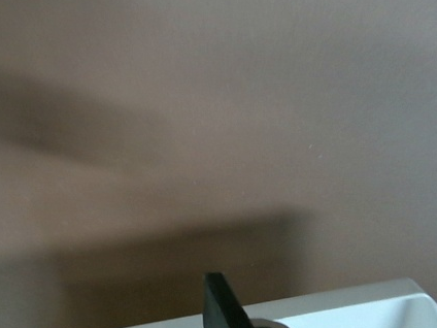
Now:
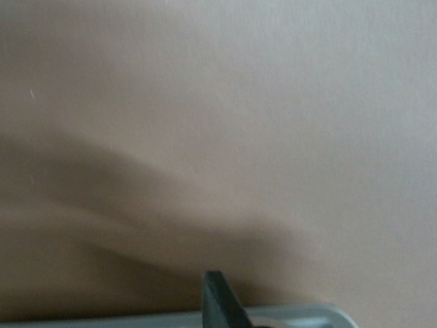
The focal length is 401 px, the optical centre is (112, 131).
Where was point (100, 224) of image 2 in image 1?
out of view
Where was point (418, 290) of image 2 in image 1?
out of view
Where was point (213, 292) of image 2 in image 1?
on the gripper
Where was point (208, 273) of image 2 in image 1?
on the gripper
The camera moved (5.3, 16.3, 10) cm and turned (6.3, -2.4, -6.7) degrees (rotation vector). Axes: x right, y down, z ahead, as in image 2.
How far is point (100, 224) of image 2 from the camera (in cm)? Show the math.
Match in image 1: out of view, so can't triangulate
Estimated depth ≈ 21.3 cm
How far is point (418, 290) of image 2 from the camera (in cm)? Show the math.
Match in image 1: out of view, so can't triangulate
Estimated depth ≈ 22.3 cm
